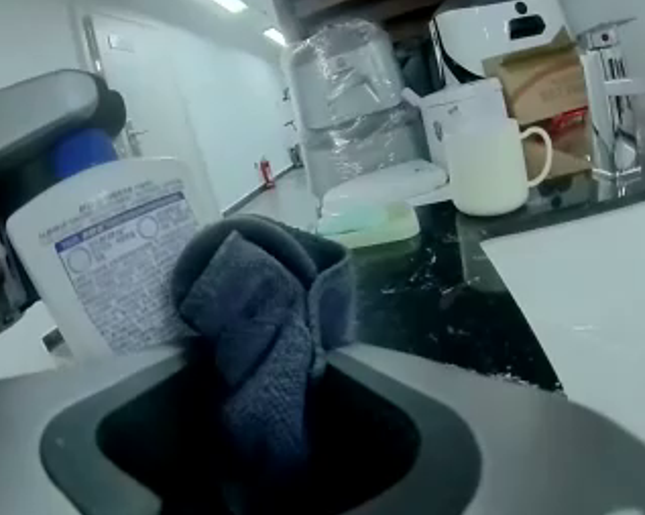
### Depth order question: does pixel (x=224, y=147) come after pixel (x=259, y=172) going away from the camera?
No.

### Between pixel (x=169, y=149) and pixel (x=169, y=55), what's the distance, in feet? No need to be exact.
3 feet or so.

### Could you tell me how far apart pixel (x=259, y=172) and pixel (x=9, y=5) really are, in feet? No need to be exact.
Straight line: 10 feet.

